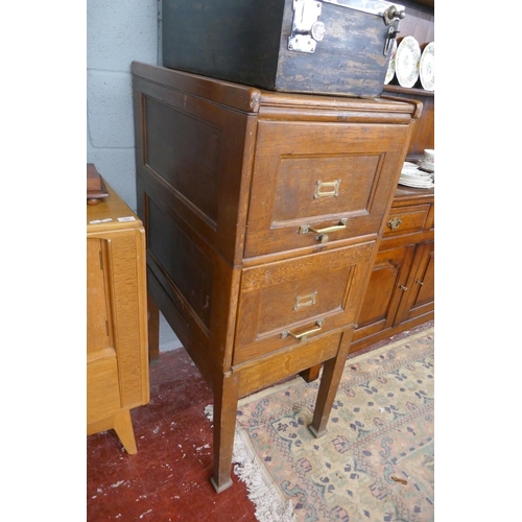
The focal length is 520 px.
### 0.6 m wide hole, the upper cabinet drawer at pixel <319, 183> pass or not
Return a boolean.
true

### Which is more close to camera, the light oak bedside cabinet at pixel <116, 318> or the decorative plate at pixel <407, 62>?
the light oak bedside cabinet

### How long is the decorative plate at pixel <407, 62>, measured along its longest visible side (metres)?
~0.20 m

